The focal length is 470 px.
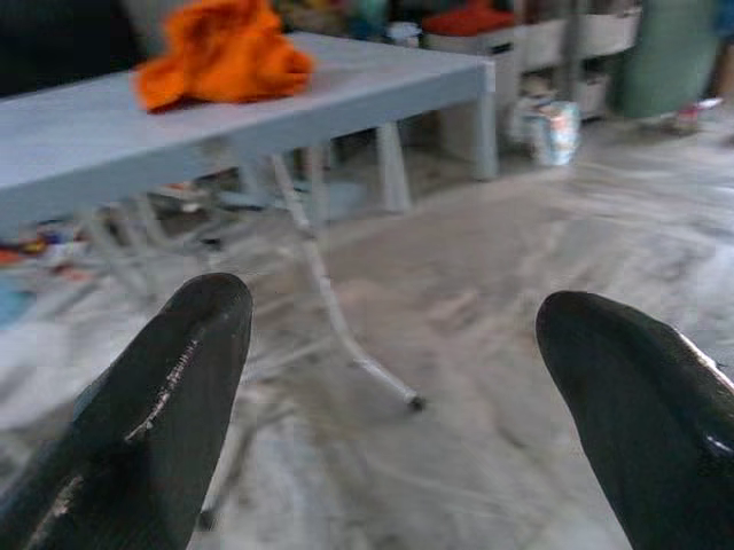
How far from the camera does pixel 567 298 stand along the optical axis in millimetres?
96

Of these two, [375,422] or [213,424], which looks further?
[375,422]

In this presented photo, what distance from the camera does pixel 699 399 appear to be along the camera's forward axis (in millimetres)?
61

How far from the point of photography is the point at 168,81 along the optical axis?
628 mm

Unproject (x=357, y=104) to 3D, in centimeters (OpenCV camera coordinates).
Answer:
(-1.9, -21.3, 58.0)

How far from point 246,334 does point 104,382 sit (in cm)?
3.5

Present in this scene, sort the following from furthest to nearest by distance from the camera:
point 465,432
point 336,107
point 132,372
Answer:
point 465,432
point 336,107
point 132,372

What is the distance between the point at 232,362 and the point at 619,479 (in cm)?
6.9

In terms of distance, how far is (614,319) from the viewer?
81 millimetres

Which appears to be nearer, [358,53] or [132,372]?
[132,372]

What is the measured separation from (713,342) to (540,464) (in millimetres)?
542

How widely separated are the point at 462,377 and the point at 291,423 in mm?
403

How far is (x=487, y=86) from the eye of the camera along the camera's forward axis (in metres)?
0.65

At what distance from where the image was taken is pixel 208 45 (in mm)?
572

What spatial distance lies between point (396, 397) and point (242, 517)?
1.308ft

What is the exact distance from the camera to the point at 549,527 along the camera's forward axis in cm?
81.5

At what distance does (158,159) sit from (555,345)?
1.719 ft

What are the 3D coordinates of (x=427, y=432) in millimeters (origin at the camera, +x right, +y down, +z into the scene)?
(114, 328, 980)

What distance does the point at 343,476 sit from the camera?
3.047ft

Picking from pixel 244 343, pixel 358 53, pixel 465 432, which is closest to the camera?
pixel 244 343

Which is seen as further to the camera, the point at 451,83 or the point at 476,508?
the point at 476,508

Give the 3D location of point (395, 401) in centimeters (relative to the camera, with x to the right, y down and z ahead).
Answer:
(5.0, 28.4, 105.7)

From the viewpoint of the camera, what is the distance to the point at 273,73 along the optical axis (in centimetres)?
56.4
